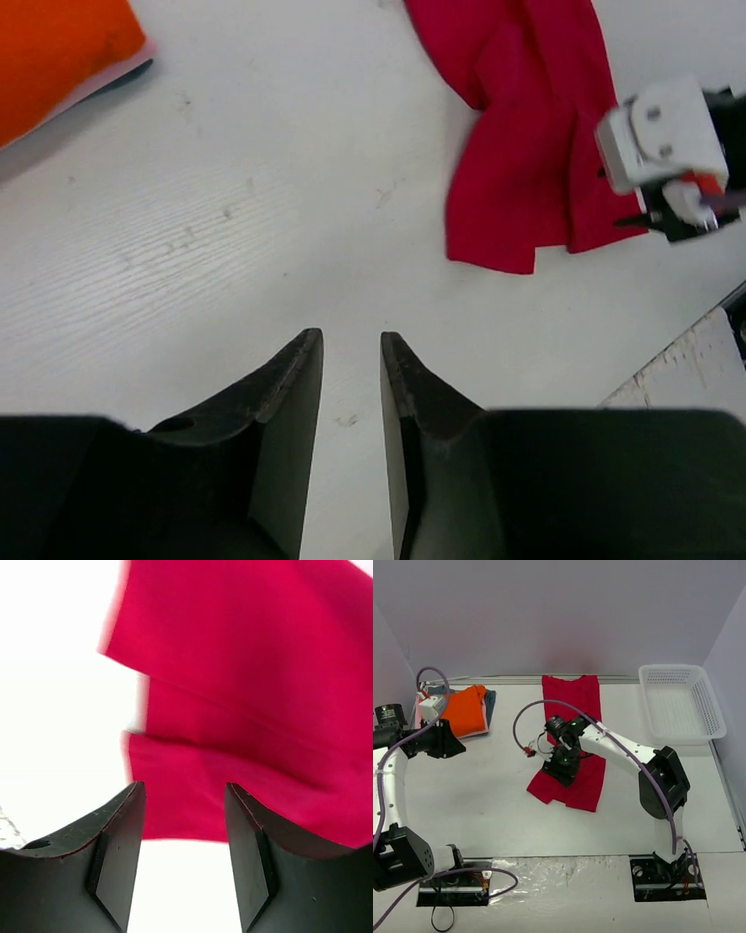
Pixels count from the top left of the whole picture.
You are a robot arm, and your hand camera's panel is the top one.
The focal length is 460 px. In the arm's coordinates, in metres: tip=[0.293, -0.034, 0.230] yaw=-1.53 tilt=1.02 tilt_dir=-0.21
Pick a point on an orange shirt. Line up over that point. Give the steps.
Orange shirt: at (59, 54)
Spot straight below the gripper: (257, 331)
Gap right in the picture ~ -0.120 m
Gap up in the picture ~ 0.149 m
Picture right, in the arm's axes = (cos(yaw), sin(yaw)) = (cos(-1.53), sin(-1.53)) = (0.041, -0.999)
Picture up, in the arm's axes = (-sin(yaw), cos(yaw)) = (0.999, 0.041)
Move = gap right * picture right + gap up * picture up = -0.120 * (0.041, -0.999) + 0.149 * (0.999, 0.041) = (0.144, 0.126) m
New position = tip + move = (0.293, -0.034) + (0.144, 0.126) = (0.437, 0.092) m
Distance to move = sqrt(0.144**2 + 0.126**2) = 0.191 m
Lined up to begin with (within 0.02 m)? 0.191 >= 0.02, so no
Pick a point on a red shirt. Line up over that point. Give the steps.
Red shirt: at (523, 141)
Spot straight below the gripper: (257, 331)
Gap right in the picture ~ 0.236 m
Gap up in the picture ~ 0.177 m
Picture right, in the arm's axes = (cos(yaw), sin(yaw)) = (cos(-1.53), sin(-1.53)) = (0.041, -0.999)
Picture up, in the arm's axes = (-sin(yaw), cos(yaw)) = (0.999, 0.041)
Move = gap right * picture right + gap up * picture up = 0.236 * (0.041, -0.999) + 0.177 * (0.999, 0.041) = (0.186, -0.229) m
New position = tip + move = (0.293, -0.034) + (0.186, -0.229) = (0.479, -0.263) m
Distance to move = sqrt(0.186**2 + (-0.229)**2) = 0.295 m
Lined up to begin with (within 0.02 m)? 0.295 >= 0.02, so no
